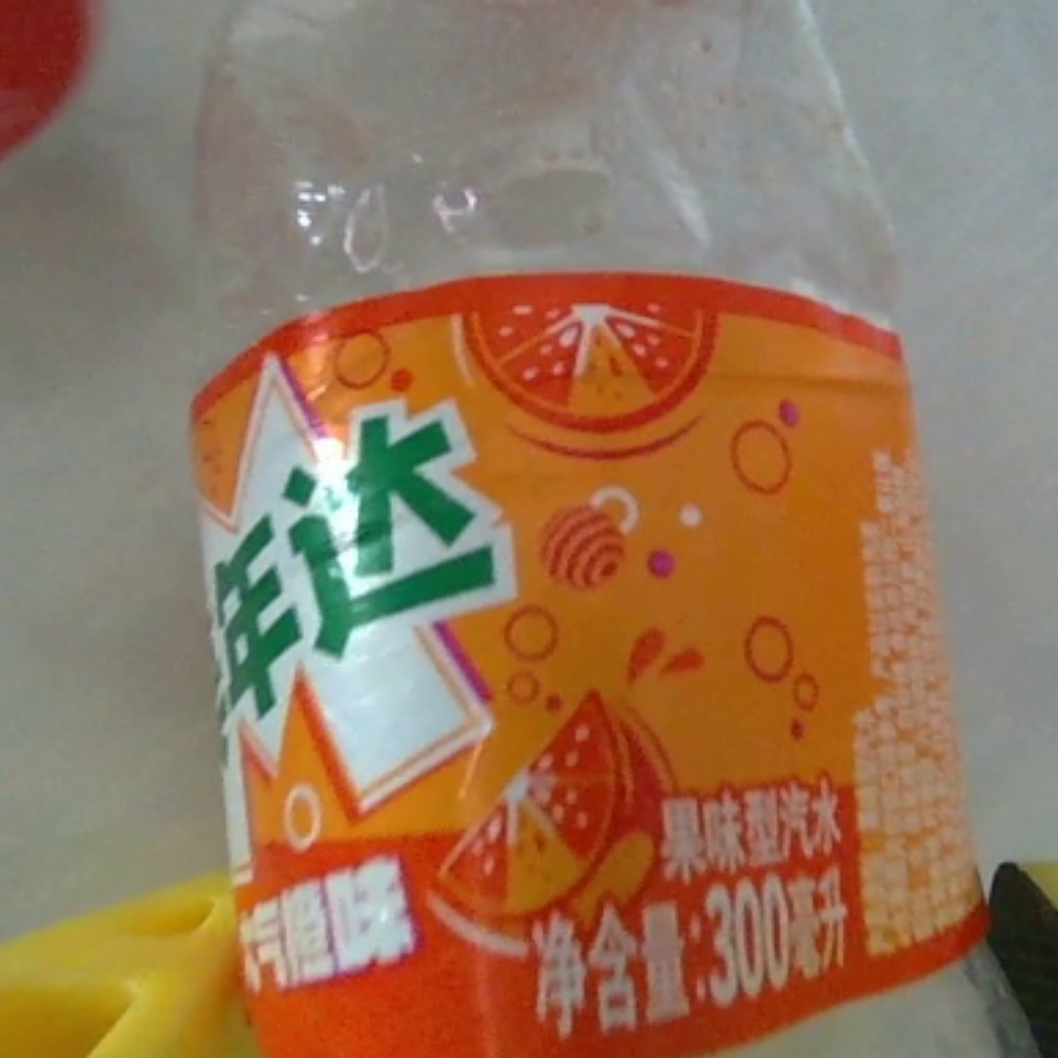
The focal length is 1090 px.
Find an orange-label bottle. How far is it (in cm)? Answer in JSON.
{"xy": [590, 731], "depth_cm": 6.1}
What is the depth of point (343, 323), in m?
0.066
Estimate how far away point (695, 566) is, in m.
0.064
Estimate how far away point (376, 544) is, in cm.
6.4
